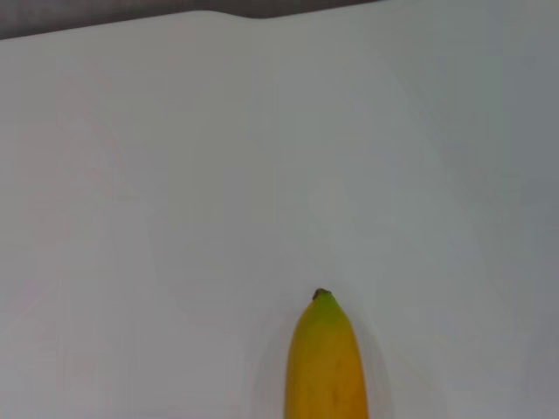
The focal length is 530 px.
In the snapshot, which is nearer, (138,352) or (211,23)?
(138,352)

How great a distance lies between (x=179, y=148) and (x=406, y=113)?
15.6cm

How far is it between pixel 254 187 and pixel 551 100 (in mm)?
218

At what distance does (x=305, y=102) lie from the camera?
1.226 feet

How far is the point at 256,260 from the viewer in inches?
11.83

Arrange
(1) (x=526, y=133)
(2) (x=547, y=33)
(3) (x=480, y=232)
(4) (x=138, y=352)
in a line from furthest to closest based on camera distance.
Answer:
(2) (x=547, y=33) > (1) (x=526, y=133) > (3) (x=480, y=232) > (4) (x=138, y=352)

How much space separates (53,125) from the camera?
36.5 centimetres

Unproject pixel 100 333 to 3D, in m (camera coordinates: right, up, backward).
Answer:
(-0.090, -0.063, -0.276)

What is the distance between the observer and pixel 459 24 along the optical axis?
418 mm

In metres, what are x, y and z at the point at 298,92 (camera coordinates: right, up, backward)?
(0.018, 0.085, -0.379)

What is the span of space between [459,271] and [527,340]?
0.05m

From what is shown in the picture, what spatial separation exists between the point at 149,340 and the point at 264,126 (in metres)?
0.16

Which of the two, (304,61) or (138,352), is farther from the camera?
(304,61)

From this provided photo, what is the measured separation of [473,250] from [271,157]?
0.444 ft

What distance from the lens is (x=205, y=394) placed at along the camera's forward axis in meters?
0.26

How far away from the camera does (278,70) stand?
393 mm

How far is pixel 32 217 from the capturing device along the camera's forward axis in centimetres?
32.2

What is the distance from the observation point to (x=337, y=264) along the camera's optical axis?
0.979ft

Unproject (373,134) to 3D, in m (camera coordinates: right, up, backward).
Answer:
(0.066, 0.051, -0.355)

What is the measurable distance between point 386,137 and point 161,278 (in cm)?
17.2

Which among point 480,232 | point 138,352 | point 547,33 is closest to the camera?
point 138,352

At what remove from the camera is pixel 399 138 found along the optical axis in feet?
1.16

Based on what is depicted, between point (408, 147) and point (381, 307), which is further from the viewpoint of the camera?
point (408, 147)
